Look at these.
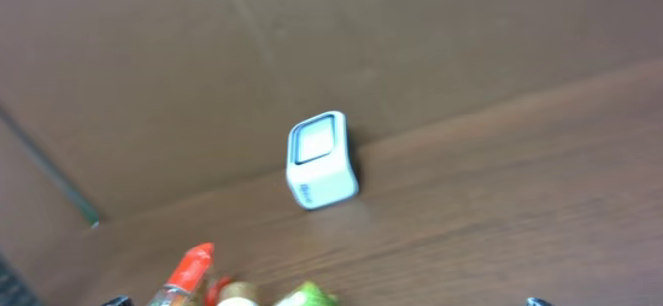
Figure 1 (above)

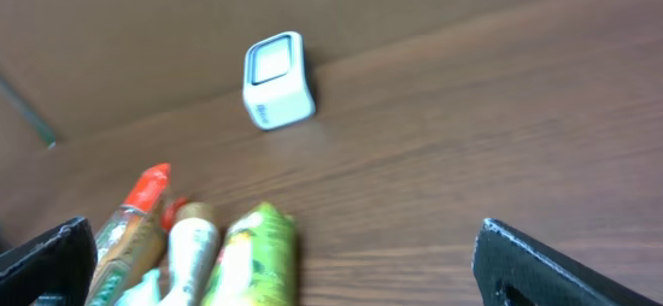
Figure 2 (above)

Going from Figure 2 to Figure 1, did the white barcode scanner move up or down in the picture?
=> Down
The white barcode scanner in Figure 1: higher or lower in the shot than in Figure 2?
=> Lower
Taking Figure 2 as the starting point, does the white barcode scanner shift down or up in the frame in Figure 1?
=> Down
